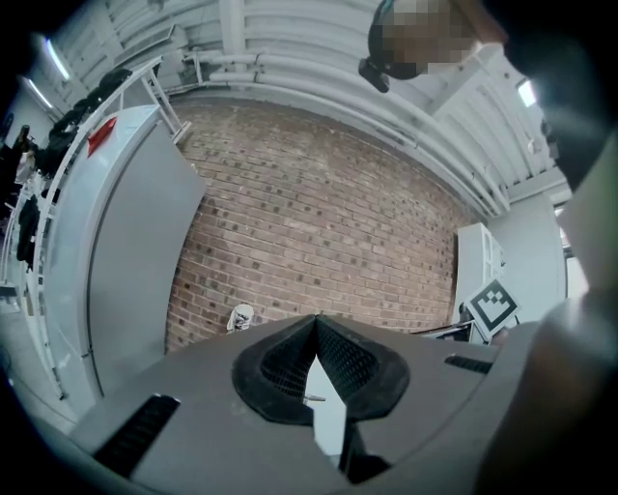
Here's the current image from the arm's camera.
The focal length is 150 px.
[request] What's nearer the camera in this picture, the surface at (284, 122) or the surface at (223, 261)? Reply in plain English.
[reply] That's the surface at (223, 261).
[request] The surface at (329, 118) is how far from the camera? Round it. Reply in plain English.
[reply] Roughly 108 cm.
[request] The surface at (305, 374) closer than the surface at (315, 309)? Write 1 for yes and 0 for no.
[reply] 1
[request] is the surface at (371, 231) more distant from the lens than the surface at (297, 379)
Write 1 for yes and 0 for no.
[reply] 1
